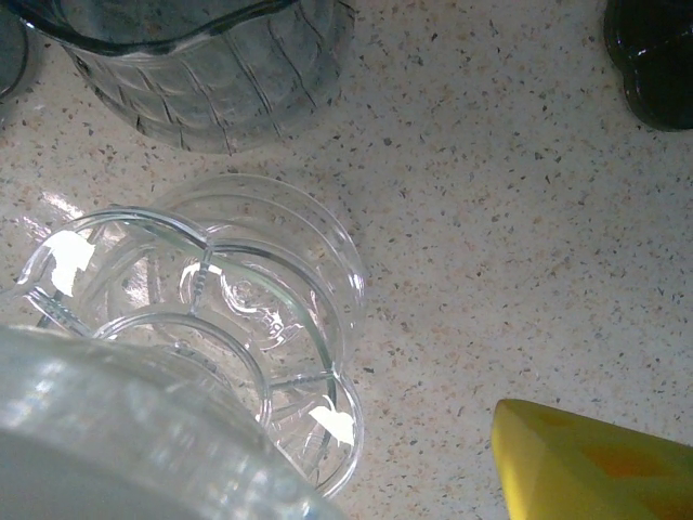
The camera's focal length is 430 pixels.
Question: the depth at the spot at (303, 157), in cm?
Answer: About 19.0 cm

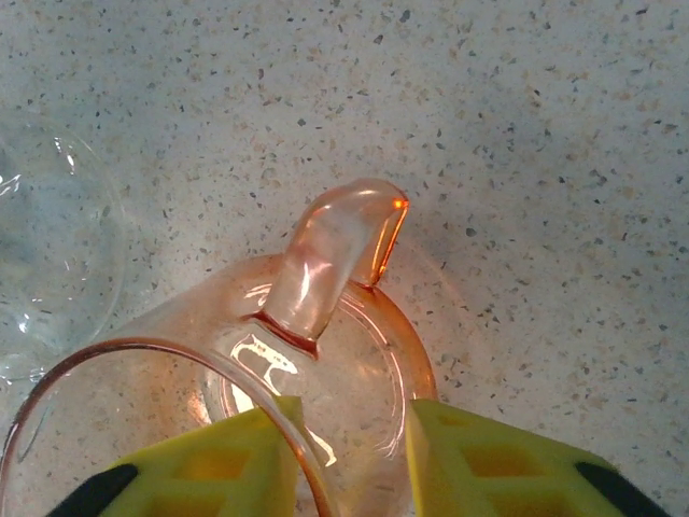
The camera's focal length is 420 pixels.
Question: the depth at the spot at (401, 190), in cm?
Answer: About 15.1 cm

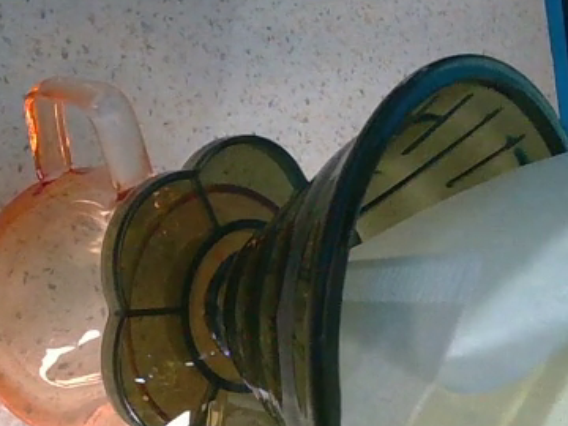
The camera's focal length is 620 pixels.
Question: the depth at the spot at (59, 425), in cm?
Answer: About 21.1 cm

